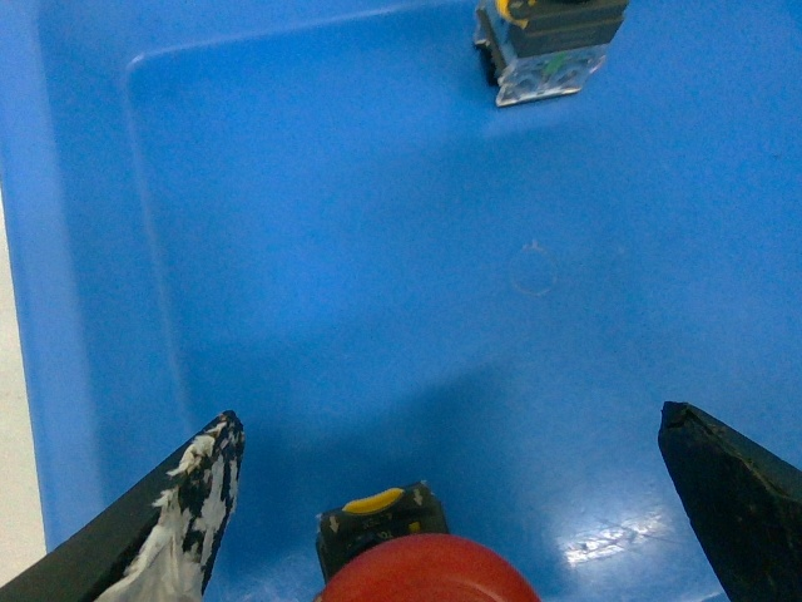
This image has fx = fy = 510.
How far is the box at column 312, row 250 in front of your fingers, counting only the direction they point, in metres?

approximately 0.070 metres

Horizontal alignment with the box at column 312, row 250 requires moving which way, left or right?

left

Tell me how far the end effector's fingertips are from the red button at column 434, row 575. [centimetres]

approximately 3.2 centimetres

